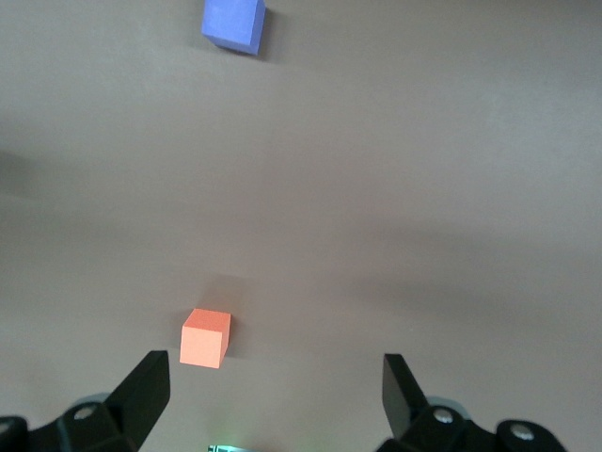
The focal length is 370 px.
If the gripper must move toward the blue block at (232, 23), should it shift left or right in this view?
Left
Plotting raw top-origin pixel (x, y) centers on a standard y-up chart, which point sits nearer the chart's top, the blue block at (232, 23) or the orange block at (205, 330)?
The orange block
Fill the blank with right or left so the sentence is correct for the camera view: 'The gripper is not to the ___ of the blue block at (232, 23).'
Left
